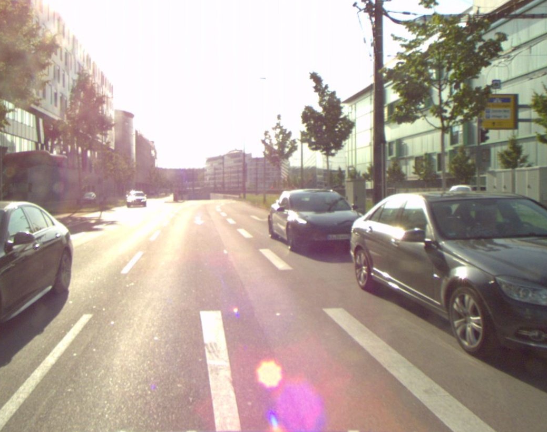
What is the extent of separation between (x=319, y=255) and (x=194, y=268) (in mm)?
3144

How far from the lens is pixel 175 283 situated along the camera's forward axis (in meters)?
8.41

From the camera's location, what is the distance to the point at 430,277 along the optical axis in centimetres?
514

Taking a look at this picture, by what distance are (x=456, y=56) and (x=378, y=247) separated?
7328 millimetres

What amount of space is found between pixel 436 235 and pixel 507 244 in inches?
30.6

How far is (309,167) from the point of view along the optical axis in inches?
2554

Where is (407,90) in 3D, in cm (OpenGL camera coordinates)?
(324, 318, -1274)

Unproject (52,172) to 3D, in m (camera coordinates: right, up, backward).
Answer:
(-30.66, 5.86, -61.66)

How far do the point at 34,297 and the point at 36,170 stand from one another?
56.7m

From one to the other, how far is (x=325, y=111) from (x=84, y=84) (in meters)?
23.9

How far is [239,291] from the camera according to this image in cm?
786

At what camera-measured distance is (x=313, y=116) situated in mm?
21712

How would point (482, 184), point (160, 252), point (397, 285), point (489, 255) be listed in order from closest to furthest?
point (489, 255)
point (397, 285)
point (160, 252)
point (482, 184)

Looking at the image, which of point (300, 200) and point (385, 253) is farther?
point (300, 200)

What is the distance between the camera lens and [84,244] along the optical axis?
47.1 ft

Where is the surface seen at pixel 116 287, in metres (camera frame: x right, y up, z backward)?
(-2.79, -1.25, -8.09)

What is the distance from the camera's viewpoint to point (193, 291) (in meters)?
7.80

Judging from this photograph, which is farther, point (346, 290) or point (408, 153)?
point (408, 153)

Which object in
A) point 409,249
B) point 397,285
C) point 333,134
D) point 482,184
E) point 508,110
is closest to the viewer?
point 409,249

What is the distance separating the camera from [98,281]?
8.47 meters

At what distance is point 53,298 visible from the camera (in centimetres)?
672

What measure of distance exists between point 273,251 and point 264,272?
322cm

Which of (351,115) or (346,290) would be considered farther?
(351,115)
